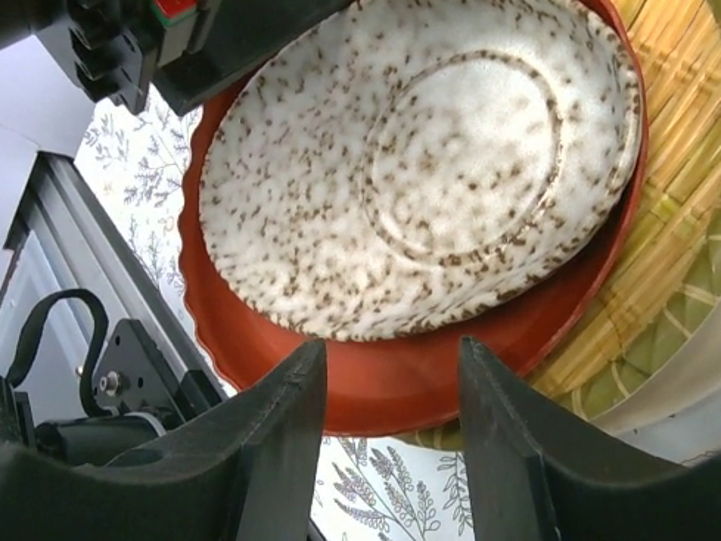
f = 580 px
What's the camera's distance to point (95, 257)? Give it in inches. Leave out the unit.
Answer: 16.4
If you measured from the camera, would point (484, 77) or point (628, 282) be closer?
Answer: point (628, 282)
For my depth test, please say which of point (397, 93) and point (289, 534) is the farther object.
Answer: point (397, 93)
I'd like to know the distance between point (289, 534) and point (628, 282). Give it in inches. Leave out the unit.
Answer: 4.0
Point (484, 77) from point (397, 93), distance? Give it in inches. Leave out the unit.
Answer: 1.2
